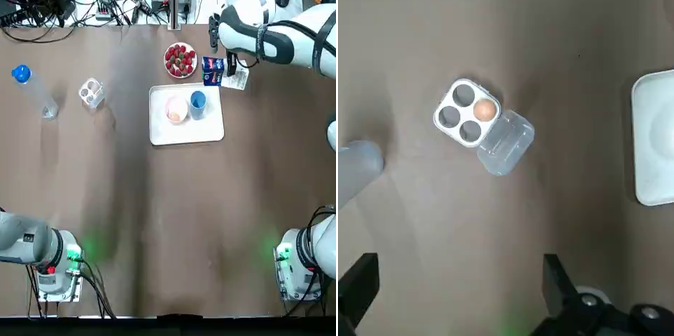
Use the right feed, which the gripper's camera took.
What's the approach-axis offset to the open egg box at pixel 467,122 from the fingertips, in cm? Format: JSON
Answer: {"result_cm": 38.2}
